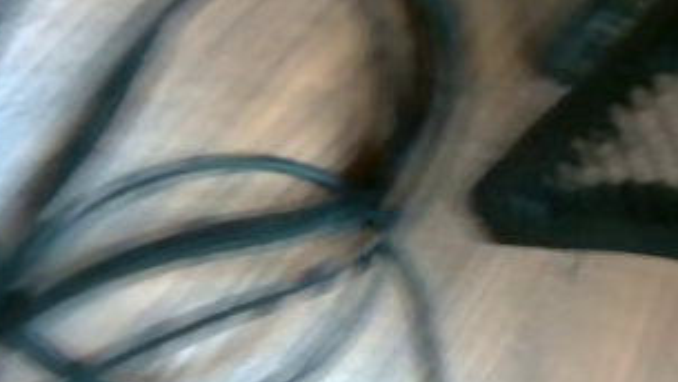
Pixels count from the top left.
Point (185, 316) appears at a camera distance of 168 mm.
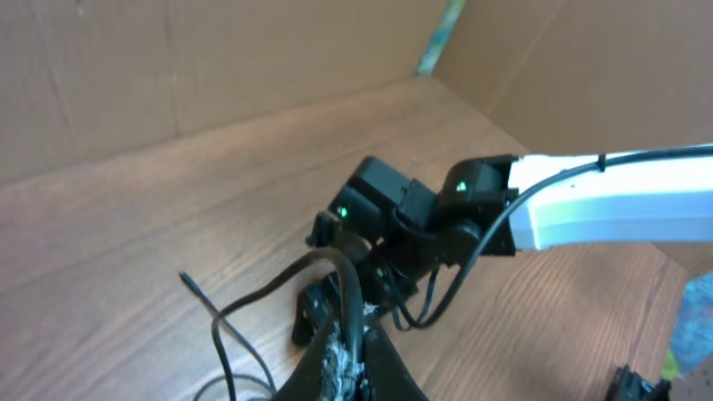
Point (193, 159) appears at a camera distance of 599 mm.
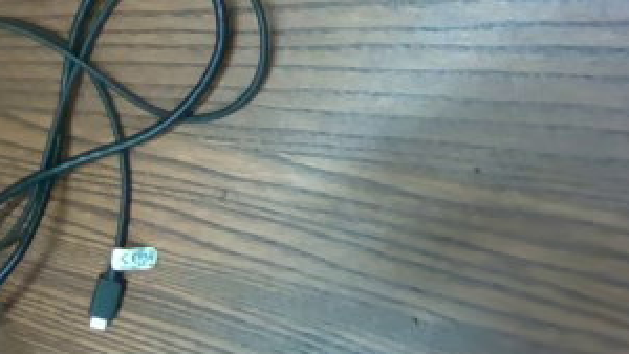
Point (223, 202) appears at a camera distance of 290 mm.
